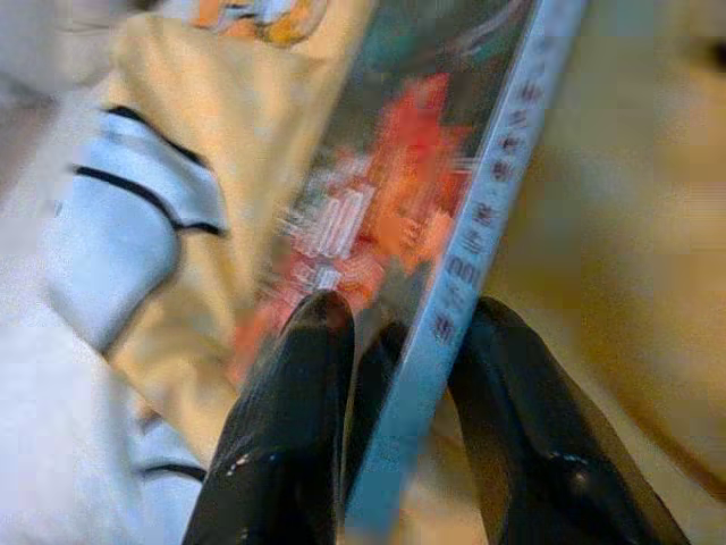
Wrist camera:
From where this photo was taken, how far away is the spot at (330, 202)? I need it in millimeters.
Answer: Approx. 159 millimeters.
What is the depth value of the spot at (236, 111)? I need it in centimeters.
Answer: Approx. 22.6 centimeters.
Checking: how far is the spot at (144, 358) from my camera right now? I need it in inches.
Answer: Approx. 7.7 inches.
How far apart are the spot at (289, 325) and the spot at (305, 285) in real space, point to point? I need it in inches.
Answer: Approx. 2.6 inches.
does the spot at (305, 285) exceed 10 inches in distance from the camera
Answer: No.
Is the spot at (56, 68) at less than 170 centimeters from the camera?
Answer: Yes.
